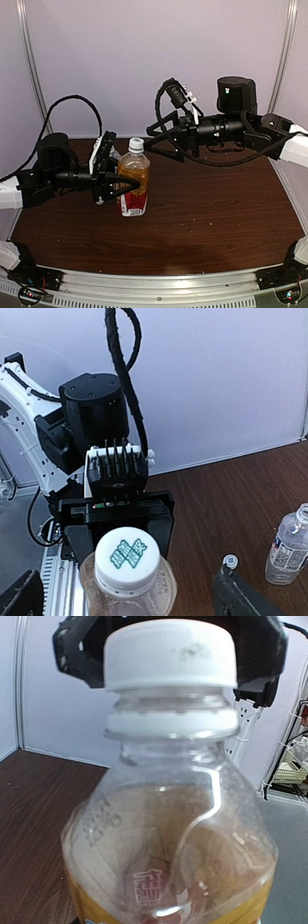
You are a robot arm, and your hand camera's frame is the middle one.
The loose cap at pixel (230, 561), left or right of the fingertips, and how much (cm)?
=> 20.9 to the right
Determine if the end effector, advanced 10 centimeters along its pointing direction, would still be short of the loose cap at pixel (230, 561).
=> yes
